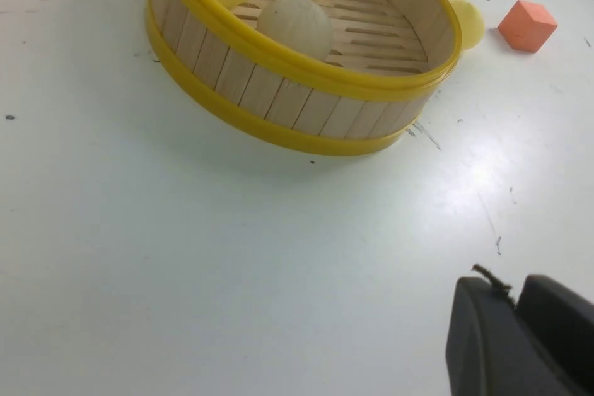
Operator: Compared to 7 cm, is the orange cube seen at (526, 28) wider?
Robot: no
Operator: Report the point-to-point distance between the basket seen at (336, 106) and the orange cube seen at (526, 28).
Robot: ~32.1 cm
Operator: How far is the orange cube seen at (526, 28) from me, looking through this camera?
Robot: That's 57.0 cm.
